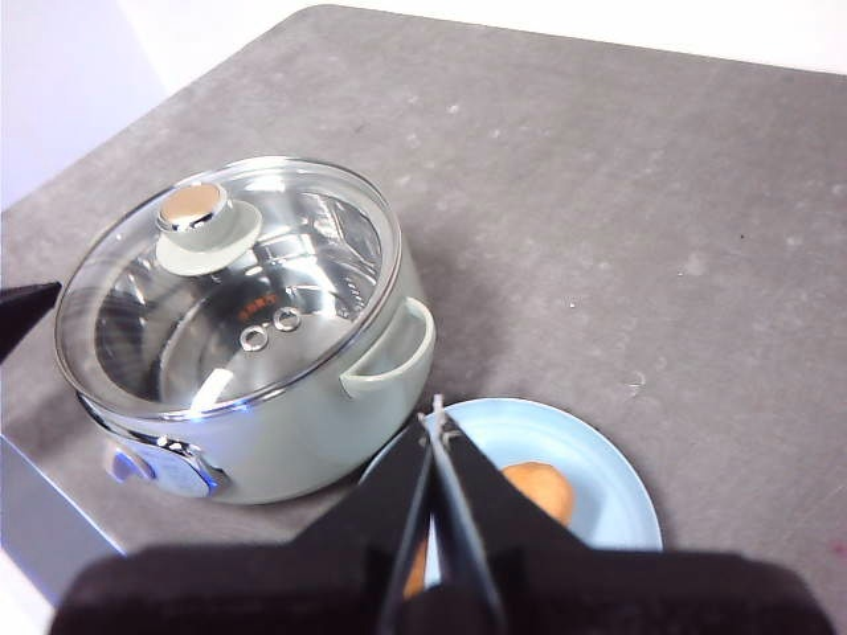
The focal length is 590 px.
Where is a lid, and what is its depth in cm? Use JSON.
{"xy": [245, 274], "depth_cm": 51.0}
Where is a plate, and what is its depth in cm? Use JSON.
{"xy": [516, 430], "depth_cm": 43.3}
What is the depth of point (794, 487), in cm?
38.8
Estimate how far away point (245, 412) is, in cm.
33.9
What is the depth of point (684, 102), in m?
0.670
